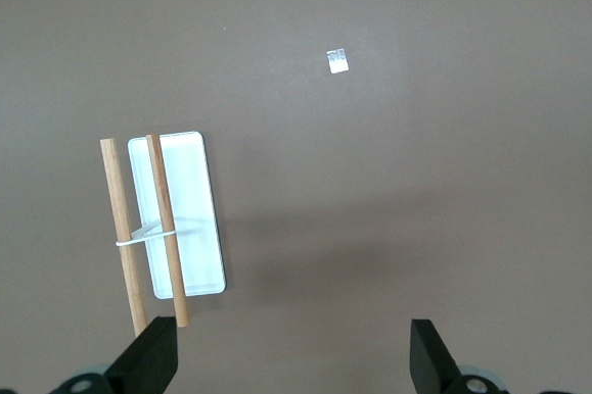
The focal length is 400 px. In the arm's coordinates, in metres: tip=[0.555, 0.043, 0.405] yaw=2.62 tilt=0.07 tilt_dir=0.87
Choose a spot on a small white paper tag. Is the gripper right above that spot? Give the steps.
Small white paper tag: pixel (338, 64)
Going straight down, the gripper lands at: (316, 177)
Gap right in the image ~ 0.033 m
Gap up in the image ~ 0.156 m
Image right, in the arm's axes = (cos(yaw), sin(yaw)) = (cos(2.62), sin(2.62)) = (-0.867, 0.498)
Image up, in the arm's axes = (-sin(yaw), cos(yaw)) = (-0.498, -0.867)
Move = gap right * image right + gap up * image up = 0.033 * (-0.867, 0.498) + 0.156 * (-0.498, -0.867) = (-0.106, -0.119) m
Target = tip + move = (0.555, 0.043) + (-0.106, -0.119) = (0.449, -0.076) m
Distance to move = sqrt((-0.106)**2 + (-0.119)**2) = 0.159 m
Lined up (within 0.02 m)? 0.159 >= 0.02, so no
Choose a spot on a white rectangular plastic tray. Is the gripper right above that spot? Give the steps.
White rectangular plastic tray: pixel (184, 149)
Going straight down, the gripper lands at: (316, 177)
Gap right in the image ~ -0.185 m
Gap up in the image ~ 0.043 m
Image right, in the arm's axes = (cos(yaw), sin(yaw)) = (cos(2.62), sin(2.62)) = (-0.867, 0.498)
Image up, in the arm's axes = (-sin(yaw), cos(yaw)) = (-0.498, -0.867)
Move = gap right * image right + gap up * image up = -0.185 * (-0.867, 0.498) + 0.043 * (-0.498, -0.867) = (0.139, -0.129) m
Target = tip + move = (0.555, 0.043) + (0.139, -0.129) = (0.694, -0.086) m
Distance to move = sqrt(0.139**2 + (-0.129)**2) = 0.190 m
Lined up (within 0.02 m)? 0.190 >= 0.02, so no
